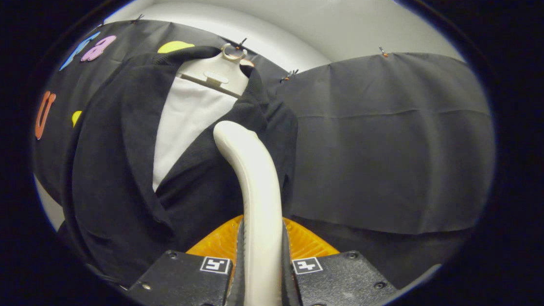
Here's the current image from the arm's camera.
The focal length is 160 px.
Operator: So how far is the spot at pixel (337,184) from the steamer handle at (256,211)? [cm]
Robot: 35.5cm
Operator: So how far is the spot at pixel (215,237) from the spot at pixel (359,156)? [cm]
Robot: 41.2cm
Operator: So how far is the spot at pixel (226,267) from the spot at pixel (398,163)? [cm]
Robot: 42.0cm
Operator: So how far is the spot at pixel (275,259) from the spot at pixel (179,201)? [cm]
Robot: 13.9cm
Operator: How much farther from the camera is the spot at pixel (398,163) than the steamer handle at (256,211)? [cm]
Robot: 19.6cm
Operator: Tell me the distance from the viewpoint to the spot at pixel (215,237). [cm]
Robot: 9.2cm
